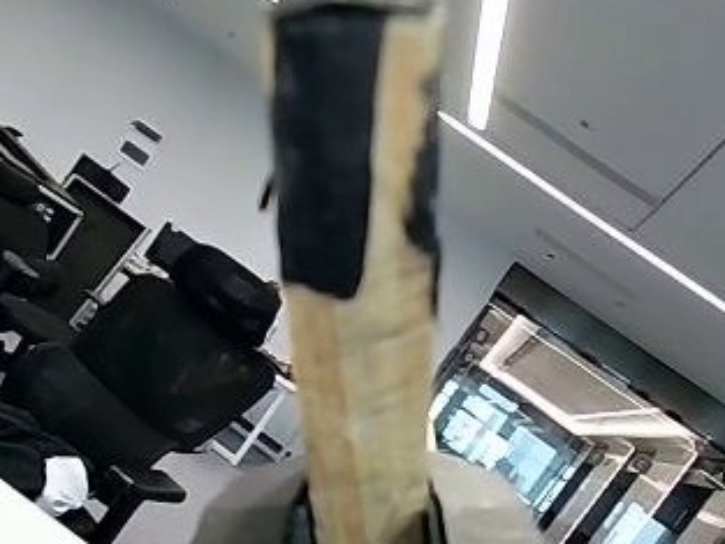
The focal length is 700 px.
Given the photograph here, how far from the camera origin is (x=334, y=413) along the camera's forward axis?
6.5 cm

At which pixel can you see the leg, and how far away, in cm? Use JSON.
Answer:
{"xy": [360, 401], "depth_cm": 6.4}

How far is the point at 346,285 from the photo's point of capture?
0.060 metres

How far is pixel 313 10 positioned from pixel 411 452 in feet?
0.129

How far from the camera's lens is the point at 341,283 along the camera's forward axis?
0.060 m

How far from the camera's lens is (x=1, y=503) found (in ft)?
2.149

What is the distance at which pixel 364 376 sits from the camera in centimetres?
6.3

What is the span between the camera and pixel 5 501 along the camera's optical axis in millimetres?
659

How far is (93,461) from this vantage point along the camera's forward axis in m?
1.409

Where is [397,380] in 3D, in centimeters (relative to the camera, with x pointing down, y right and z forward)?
(1.0, 0.3, 6.4)

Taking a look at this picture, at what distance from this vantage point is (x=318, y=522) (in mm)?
69

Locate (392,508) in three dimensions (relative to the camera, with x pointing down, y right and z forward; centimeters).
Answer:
(2.4, 0.3, 6.9)
